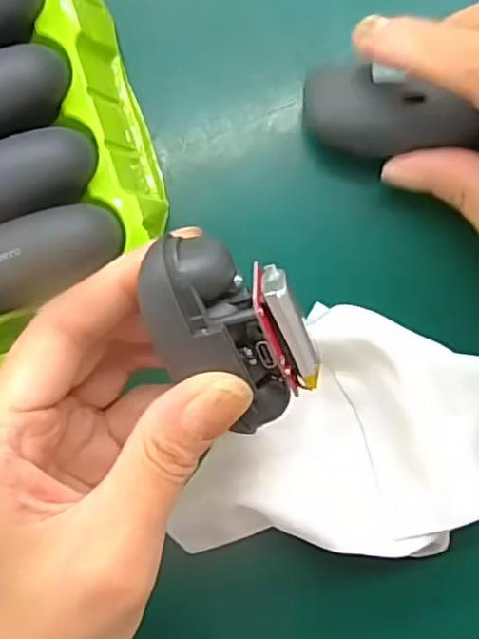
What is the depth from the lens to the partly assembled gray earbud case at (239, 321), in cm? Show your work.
Edge pixels: (169, 233), (250, 433)
Physical size parallel to the image plane ~ 5.9 cm
Size in pixels = sqrt((250 - 169)**2 + (433 - 233)**2) = 216 px
Focal length ~ 630 px
Distance = focal length * physical size / size in pixels = 630 * 5.9 / 216 = 17.2 cm
